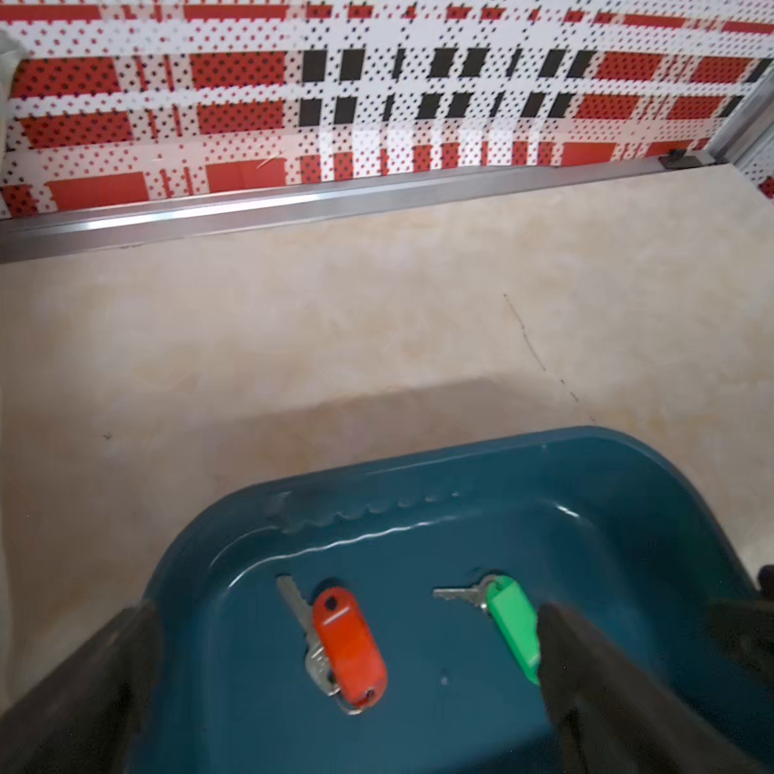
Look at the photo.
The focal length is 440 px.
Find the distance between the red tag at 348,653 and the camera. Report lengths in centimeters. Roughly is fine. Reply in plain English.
The red tag at 348,653 lies at roughly 20 centimeters from the camera.
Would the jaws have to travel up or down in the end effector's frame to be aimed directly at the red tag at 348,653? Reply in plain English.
In the tool frame, pointing straight at the red tag at 348,653 requires the gripper to move down.
